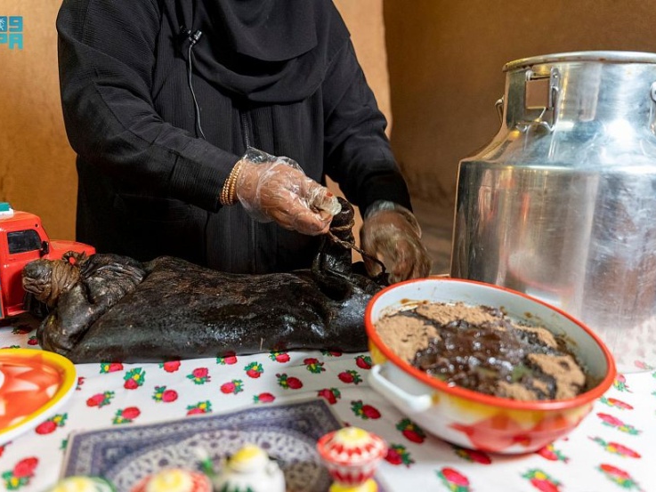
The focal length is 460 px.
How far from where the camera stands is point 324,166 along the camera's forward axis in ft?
5.12

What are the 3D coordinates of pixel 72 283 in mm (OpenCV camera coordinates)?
(-484, 71, 870)

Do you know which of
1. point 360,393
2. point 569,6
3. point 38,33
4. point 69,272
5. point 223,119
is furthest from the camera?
point 38,33

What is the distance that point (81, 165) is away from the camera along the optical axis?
4.51 ft

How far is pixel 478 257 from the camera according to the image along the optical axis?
89 centimetres

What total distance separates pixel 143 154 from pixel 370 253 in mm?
579

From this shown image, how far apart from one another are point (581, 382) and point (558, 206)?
29cm

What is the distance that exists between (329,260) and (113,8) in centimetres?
74

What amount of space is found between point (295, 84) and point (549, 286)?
854 millimetres

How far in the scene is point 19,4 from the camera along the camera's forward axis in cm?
192

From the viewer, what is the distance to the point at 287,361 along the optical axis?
31.7 inches

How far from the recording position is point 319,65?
1.31 metres

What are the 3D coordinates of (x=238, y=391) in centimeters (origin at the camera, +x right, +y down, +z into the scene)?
(-13, 22, 70)

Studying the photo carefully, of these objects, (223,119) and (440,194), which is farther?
(440,194)

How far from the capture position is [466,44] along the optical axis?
2.04m

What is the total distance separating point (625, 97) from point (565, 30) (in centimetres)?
99

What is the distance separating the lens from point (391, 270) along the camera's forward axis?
1.11 m

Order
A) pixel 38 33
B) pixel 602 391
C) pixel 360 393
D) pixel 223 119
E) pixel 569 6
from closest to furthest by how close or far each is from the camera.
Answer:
pixel 602 391
pixel 360 393
pixel 223 119
pixel 569 6
pixel 38 33

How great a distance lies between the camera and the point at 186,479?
0.42 m

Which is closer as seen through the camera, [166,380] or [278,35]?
[166,380]

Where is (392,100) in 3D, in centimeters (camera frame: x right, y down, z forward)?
(37, -84, 267)

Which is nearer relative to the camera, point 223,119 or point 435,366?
point 435,366

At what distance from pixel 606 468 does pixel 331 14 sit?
1.32m
